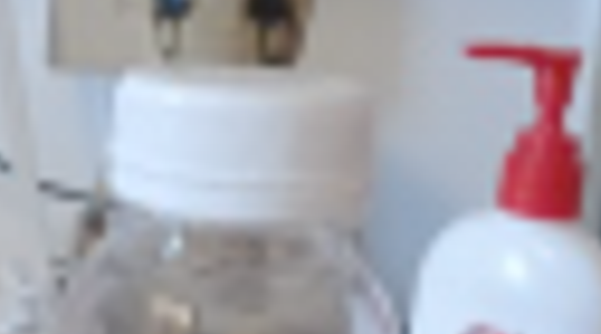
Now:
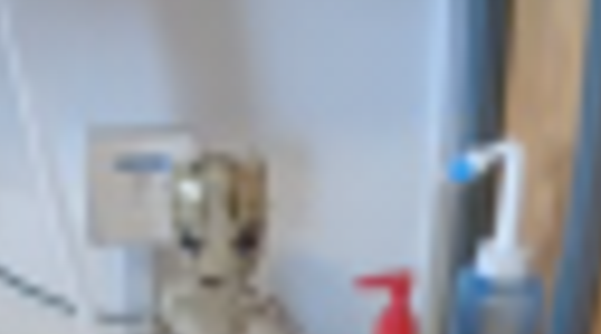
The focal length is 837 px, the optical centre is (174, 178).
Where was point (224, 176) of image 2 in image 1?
out of view
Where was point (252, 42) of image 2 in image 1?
out of view
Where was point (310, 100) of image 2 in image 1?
out of view
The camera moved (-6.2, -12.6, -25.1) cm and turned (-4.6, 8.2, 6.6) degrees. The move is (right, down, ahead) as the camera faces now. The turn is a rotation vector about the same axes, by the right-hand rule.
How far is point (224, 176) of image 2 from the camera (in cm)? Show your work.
Match in image 1: out of view, so can't triangulate
Depth by eye ~ 52.6 cm
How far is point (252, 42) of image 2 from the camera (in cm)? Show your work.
Match in image 1: out of view, so can't triangulate
Depth by eye ~ 66.3 cm
